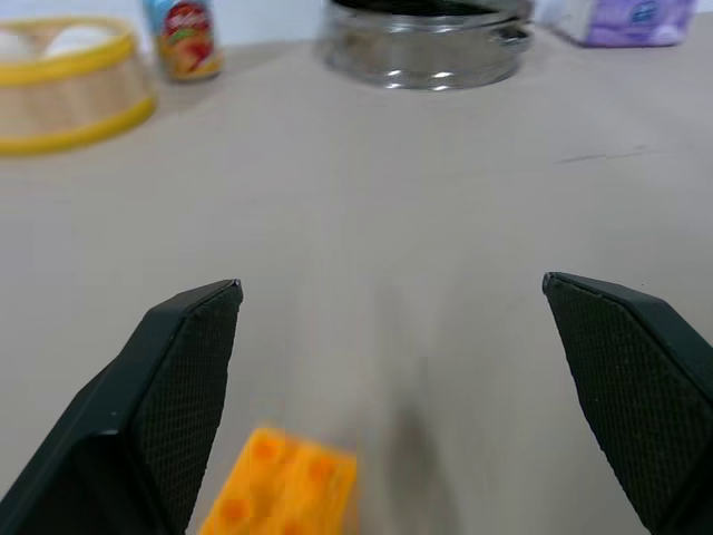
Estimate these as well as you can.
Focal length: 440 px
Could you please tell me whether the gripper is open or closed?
It is open.
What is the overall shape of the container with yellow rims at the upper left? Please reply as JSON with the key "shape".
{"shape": "round"}
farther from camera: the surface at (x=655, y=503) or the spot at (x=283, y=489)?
the spot at (x=283, y=489)
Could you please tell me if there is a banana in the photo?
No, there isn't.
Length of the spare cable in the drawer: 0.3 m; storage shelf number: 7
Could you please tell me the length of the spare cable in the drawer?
The spare cable in the drawer is 0.3 m long.
